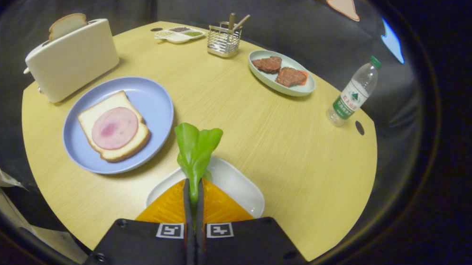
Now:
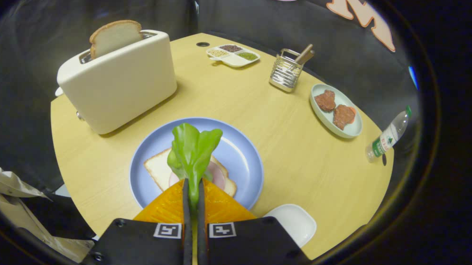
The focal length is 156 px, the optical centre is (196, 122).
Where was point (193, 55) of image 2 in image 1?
[144, 38]
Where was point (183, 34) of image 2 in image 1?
[142, 24]
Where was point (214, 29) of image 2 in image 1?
[171, 17]
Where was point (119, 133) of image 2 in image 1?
[69, 101]
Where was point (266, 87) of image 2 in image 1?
[204, 55]
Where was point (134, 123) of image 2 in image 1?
[82, 93]
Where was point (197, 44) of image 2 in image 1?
[151, 30]
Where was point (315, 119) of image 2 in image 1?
[255, 79]
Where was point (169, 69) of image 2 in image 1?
[110, 47]
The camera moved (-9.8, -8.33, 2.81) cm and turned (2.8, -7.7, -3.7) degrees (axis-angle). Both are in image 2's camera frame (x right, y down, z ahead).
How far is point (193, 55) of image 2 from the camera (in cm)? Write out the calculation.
Match in image 1: (144, 38)
Lens distortion: too large to triangulate
Depth by eye ≈ 49.0 cm
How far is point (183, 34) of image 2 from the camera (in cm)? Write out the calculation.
Match in image 1: (142, 24)
Lens distortion: too large to triangulate
Depth by eye ≈ 75.3 cm
